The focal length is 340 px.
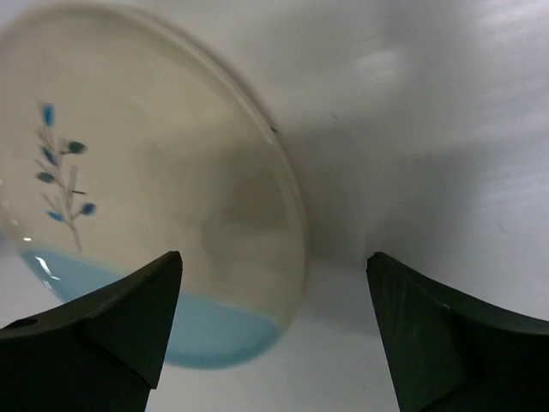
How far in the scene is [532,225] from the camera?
117 millimetres

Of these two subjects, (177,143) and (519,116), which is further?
(177,143)

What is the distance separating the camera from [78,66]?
0.152 metres

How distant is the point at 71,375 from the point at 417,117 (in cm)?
12.0

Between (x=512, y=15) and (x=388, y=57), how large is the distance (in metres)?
0.034

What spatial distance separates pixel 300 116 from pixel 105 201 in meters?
0.124

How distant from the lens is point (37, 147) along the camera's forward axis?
18.6 centimetres

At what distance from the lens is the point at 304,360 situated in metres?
0.190

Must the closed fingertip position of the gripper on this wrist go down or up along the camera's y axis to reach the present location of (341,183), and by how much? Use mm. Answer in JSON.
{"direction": "up", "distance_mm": 32}

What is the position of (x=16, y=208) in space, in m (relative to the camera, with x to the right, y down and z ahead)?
(-0.171, -0.001, 0.215)

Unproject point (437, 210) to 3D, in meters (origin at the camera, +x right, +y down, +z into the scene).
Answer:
(0.059, 0.000, 0.126)

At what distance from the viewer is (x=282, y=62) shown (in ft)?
0.399

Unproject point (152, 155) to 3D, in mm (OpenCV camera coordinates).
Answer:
(-61, -26, 161)

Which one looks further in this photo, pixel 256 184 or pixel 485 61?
pixel 256 184

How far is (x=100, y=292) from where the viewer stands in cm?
9.8

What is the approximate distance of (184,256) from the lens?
183 millimetres

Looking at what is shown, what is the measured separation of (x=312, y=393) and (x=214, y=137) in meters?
0.159

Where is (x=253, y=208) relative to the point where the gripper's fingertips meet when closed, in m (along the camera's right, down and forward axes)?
(-0.010, -0.022, 0.004)

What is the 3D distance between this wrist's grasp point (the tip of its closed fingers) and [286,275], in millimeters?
19

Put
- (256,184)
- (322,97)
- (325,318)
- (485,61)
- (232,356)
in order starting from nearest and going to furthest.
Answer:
1. (485,61)
2. (322,97)
3. (256,184)
4. (325,318)
5. (232,356)

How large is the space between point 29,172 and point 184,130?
0.117 m

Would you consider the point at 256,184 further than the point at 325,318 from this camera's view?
No

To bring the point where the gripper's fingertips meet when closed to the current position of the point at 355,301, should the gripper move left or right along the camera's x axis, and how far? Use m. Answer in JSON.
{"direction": "right", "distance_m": 0.038}

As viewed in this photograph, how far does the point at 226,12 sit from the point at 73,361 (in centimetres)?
11.7

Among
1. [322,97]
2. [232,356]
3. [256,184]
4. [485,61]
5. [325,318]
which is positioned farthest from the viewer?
[232,356]

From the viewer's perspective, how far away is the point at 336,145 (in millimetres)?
129

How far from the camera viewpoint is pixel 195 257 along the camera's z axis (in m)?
0.181
